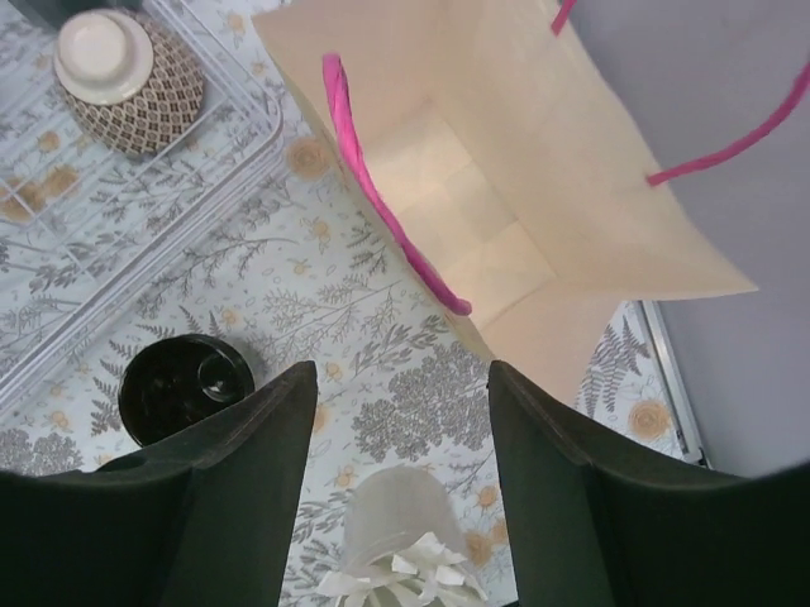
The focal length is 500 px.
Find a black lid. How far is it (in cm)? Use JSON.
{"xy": [184, 378], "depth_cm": 40.3}
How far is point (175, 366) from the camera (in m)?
0.381
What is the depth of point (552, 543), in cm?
8.5
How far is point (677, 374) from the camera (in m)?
0.489
